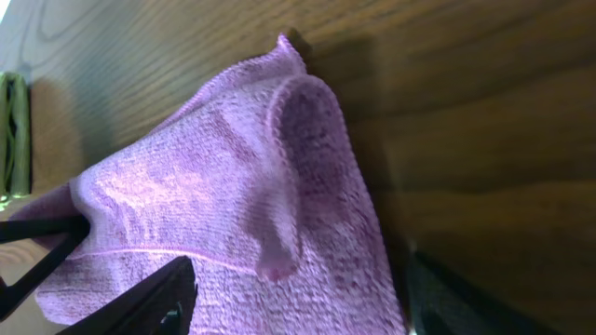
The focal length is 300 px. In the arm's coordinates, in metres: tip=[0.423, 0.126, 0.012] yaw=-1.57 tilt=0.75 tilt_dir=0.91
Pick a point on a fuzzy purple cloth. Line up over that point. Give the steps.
Fuzzy purple cloth: at (233, 191)
Going straight down, the gripper lands at: (315, 267)
Error right in the picture ≈ -0.037 m
Error up in the picture ≈ 0.024 m
Picture right, in the arm's axes = (cos(yaw), sin(yaw)) = (cos(-1.57), sin(-1.57)) = (0.001, -1.000)
Picture up, in the arm's axes = (-sin(yaw), cos(yaw)) = (1.000, 0.001)
Move = error right × picture right + error up × picture up = -0.037 × (0.001, -1.000) + 0.024 × (1.000, 0.001) = (0.024, 0.037) m
New position = tip + move = (0.423, 0.126) + (0.024, 0.037) = (0.447, 0.163) m
Distance to move = √(0.024² + 0.037²) = 0.044 m
Lined up already (within 0.02 m)? 0.044 ≥ 0.02, so no
